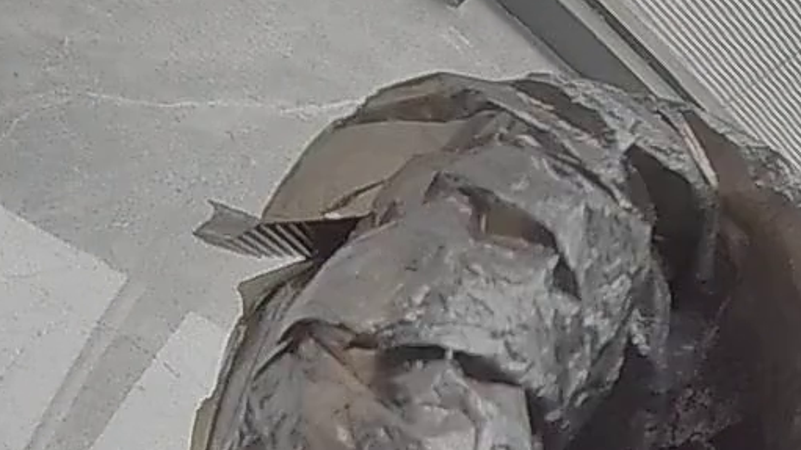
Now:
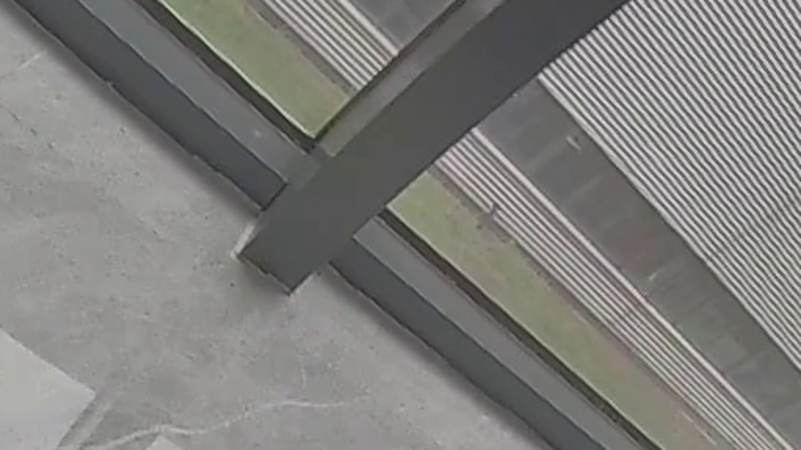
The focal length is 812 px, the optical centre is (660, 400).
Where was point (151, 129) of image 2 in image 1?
out of view
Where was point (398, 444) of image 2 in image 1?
hidden
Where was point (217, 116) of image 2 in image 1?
out of view
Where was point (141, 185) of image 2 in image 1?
out of view
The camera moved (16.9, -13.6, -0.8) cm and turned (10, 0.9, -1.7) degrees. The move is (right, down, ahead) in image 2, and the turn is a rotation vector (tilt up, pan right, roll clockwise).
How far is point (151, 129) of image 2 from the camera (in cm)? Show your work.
In image 1: out of view, so can't triangulate
Depth by eye ≈ 67.1 cm
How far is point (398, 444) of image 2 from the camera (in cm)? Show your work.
In image 1: hidden, so can't triangulate
Depth by eye ≈ 76.5 cm
